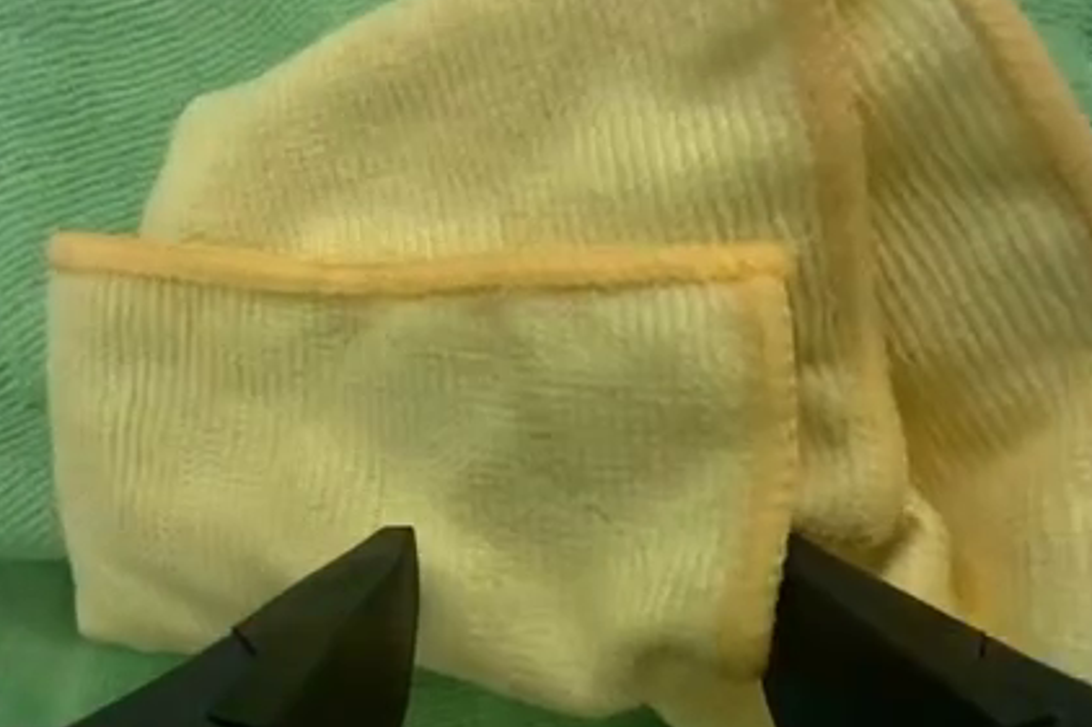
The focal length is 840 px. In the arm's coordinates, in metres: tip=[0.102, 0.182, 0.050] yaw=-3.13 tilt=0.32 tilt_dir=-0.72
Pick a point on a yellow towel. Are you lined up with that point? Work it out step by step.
Yellow towel: pixel (536, 420)
Where the gripper would land: (593, 572)
Offset right in the picture ≈ -0.007 m
Offset up in the picture ≈ 0.020 m
Picture right, in the arm's axes = (cos(yaw), sin(yaw)) = (cos(-3.13), sin(-3.13)) = (-1.000, -0.012)
Picture up, in the arm's axes = (-sin(yaw), cos(yaw)) = (0.012, -1.000)
Move = offset right × picture right + offset up × picture up = -0.007 × (-1.000, -0.012) + 0.020 × (0.012, -1.000) = (0.007, -0.020) m
New position = tip + move = (0.102, 0.182) + (0.007, -0.020) = (0.109, 0.162) m
Distance to move = √(0.007² + (-0.020)²) = 0.021 m
Lined up (within 0.02 m)? 0.021 ≥ 0.02, so no
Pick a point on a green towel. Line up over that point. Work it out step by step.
Green towel: pixel (19, 239)
Where the gripper would land: (593, 572)
Offset right in the picture ≈ -0.108 m
Offset up in the picture ≈ 0.047 m
Picture right, in the arm's axes = (cos(yaw), sin(yaw)) = (cos(-3.13), sin(-3.13)) = (-1.000, -0.012)
Picture up, in the arm's axes = (-sin(yaw), cos(yaw)) = (0.012, -1.000)
Move = offset right × picture right + offset up × picture up = -0.108 × (-1.000, -0.012) + 0.047 × (0.012, -1.000) = (0.109, -0.046) m
New position = tip + move = (0.102, 0.182) + (0.109, -0.046) = (0.211, 0.136) m
Distance to move = √(0.109² + (-0.046)²) = 0.118 m
Lined up before moving (within 0.02 m)? 0.118 ≥ 0.02, so no
